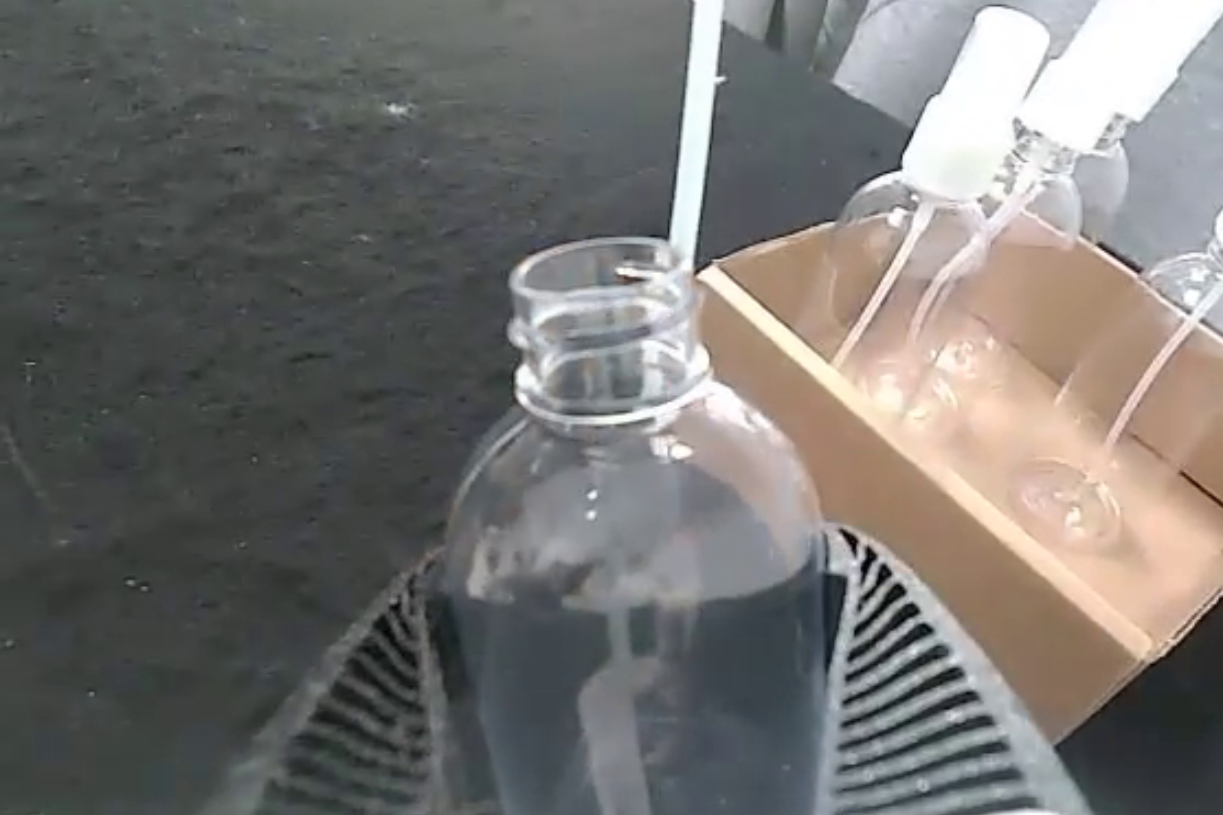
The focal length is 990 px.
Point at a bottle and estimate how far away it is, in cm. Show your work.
Position in the image: (631, 548)
Edges: (442, 588), (822, 588)
Apparent size = 822 - 442 = 380 px
Actual size: about 4.2 cm
Depth = focal length * actual size / apparent size = 990 * 4.2 / 380 = 10.9 cm
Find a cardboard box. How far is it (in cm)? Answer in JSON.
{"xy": [1066, 620], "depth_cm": 22.9}
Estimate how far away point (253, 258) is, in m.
0.319
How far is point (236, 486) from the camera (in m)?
0.258
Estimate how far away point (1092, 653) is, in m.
0.226
